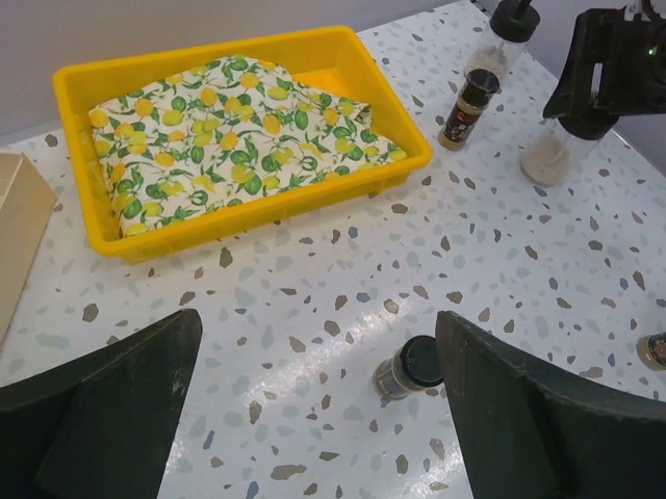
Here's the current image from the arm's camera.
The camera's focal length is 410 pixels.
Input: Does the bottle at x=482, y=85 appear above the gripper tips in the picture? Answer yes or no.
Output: Yes
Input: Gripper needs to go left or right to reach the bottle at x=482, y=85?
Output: Right
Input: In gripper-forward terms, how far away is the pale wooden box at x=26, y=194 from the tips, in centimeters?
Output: Approx. 22.0 centimeters
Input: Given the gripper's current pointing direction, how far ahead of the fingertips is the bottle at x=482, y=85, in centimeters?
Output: Approx. 38.0 centimeters
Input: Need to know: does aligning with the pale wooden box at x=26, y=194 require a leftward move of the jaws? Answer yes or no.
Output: Yes
